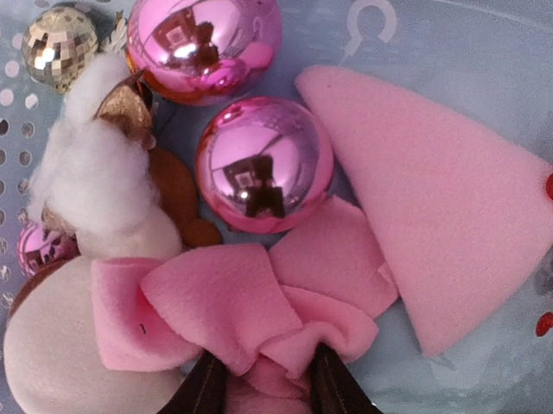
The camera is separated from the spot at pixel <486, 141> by 7.1 cm.
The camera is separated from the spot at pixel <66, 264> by 9.3 cm.
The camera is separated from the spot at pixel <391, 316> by 8.9 cm.
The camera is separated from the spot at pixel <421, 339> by 8.2 cm.
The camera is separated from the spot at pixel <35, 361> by 7.5 cm.
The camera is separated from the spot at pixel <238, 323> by 7.7 cm.
